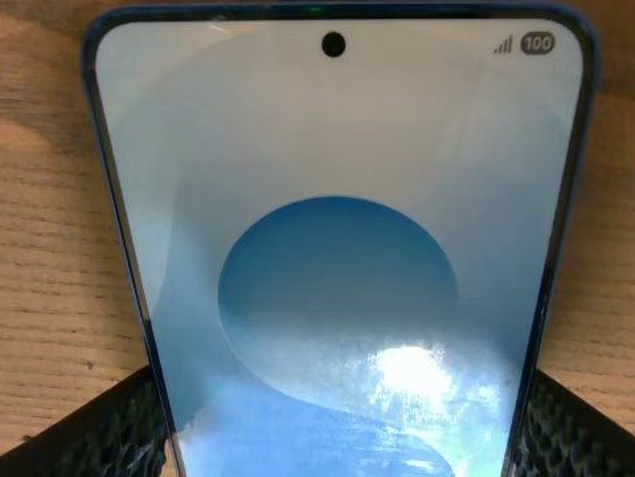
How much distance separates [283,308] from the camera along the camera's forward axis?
81 millimetres

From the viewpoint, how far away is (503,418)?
8.7 centimetres

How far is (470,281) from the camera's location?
76 mm

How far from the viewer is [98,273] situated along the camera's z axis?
91 mm

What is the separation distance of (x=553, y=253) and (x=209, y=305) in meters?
0.06

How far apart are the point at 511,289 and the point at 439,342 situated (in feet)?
0.06

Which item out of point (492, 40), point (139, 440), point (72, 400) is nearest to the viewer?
point (492, 40)

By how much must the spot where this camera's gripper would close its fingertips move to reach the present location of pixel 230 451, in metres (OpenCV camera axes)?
(-0.024, 0.013, 0.000)

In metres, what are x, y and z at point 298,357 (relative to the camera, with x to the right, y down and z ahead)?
(-0.004, 0.023, 0.085)

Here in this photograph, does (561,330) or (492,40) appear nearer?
(492,40)

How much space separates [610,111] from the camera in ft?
0.23

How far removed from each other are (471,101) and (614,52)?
0.088 ft

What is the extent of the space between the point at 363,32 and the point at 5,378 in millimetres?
109

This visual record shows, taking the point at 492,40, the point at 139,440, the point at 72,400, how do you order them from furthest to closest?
1. the point at 72,400
2. the point at 139,440
3. the point at 492,40

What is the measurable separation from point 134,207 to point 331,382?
0.05 m

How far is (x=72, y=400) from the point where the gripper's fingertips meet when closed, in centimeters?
6.5

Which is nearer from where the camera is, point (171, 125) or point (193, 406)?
point (171, 125)

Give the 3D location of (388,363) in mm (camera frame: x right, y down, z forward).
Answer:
(14, 25, 84)

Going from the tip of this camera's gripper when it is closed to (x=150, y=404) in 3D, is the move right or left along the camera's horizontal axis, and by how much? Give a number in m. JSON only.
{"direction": "left", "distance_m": 0.038}

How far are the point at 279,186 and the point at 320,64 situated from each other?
2.0 cm

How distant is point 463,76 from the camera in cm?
6.3

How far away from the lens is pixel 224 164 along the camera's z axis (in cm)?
7.2

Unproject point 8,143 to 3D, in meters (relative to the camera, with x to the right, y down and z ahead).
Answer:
(-0.056, -0.017, 0.081)

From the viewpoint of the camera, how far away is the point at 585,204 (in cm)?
7.7

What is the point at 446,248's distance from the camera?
0.243ft

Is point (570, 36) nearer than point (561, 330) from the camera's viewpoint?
Yes
